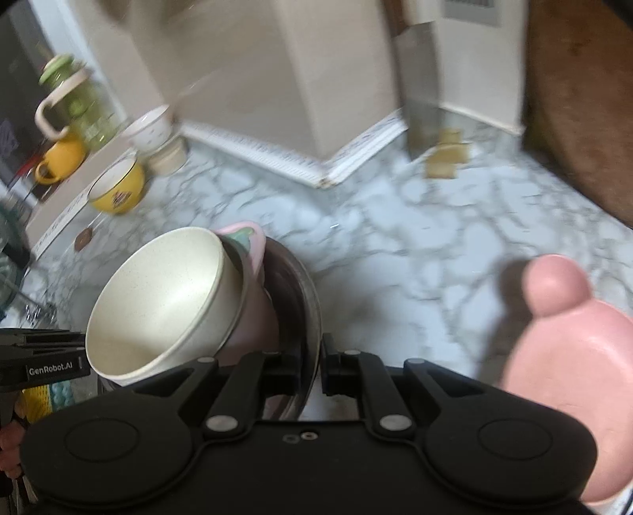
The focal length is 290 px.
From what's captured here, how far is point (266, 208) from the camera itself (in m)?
0.39

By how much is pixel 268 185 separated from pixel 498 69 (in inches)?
14.39

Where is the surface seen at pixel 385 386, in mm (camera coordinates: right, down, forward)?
(21, 32, 75)

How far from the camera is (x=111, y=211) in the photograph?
464 mm

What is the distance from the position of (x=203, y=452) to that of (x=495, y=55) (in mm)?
444

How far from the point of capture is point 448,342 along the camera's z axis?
0.24 meters

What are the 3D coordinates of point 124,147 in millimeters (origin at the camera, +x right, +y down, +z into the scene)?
(-407, -266, 513)

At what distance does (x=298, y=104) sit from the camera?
254 mm

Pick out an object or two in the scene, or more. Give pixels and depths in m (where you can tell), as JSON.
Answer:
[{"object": "cream bowl", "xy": [158, 297], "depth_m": 0.174}, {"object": "pink dish", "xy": [570, 349]}, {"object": "table", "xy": [415, 237], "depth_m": 0.310}, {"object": "metal bowl", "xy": [304, 285], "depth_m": 0.149}]

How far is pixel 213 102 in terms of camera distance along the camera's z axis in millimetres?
368

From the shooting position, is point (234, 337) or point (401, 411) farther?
point (234, 337)

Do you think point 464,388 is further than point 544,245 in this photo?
No

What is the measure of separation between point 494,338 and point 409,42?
334 millimetres

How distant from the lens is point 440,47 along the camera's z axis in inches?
11.46

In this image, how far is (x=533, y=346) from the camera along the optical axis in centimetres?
17.2

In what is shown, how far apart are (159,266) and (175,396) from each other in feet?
0.42

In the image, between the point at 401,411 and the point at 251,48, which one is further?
the point at 251,48

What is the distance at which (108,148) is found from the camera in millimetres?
488
